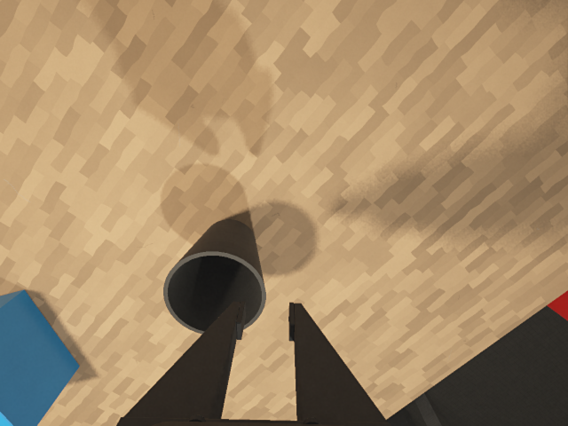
Q1. distance camera the cup at (216, 277)
Report lengths in m. Round it. Number only.
A1. 0.27

Q2. What distance is pixel (135, 34) from the camera at (m)? Round it. Number only.
A2. 0.22

Q3. What's the depth of pixel (353, 196) in this frame (m)? Round it. Number only.
A3. 0.27

Q4. Judging from the image, how far is pixel (111, 283) from the cup at (216, 277) (m)? Round it. Number only.
A4. 0.12

Q5. Between pixel (66, 229) and pixel (59, 11), which is at greater depth?
A5. pixel (66, 229)

Q6. Which is farther out, pixel (407, 413) or pixel (111, 283)?
A6. pixel (407, 413)

Q7. Estimate depth: pixel (474, 158). Report lengths in m. Round it. Number only.
A7. 0.26

